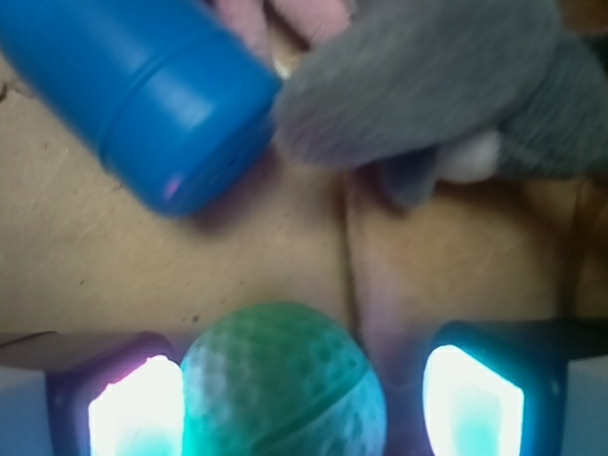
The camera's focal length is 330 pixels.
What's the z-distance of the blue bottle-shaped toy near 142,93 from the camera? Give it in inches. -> 1.7 in, roughly.
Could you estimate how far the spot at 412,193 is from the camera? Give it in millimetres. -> Close to 66 mm.
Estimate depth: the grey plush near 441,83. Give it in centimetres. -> Its depth is about 4.1 cm.
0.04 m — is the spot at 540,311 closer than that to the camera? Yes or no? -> no
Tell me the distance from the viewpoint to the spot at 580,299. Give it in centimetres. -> 7.6 cm, roughly.
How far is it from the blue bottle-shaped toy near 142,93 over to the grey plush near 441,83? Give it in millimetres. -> The distance is about 38 mm.
